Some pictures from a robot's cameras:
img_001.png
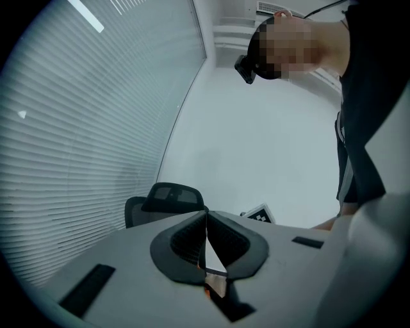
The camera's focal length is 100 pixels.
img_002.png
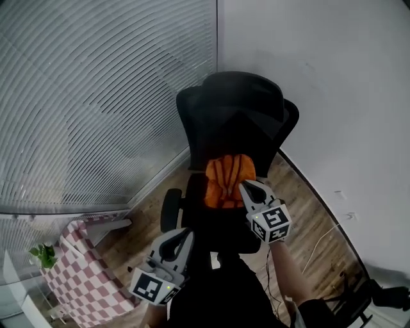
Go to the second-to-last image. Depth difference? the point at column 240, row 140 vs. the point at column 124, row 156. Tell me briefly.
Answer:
About 509 millimeters.
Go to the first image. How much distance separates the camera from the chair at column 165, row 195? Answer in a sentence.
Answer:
The camera is 514 millimeters from the chair at column 165, row 195.
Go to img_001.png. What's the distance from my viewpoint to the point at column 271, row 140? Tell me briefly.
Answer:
868 millimeters or so.
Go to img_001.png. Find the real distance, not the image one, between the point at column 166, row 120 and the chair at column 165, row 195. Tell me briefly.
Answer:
About 527 millimeters apart.
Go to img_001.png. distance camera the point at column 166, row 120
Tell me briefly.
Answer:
652 millimeters or so.
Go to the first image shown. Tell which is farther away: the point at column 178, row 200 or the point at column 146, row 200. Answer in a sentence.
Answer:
The point at column 178, row 200 is farther.
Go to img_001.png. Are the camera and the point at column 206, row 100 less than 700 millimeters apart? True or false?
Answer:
False.
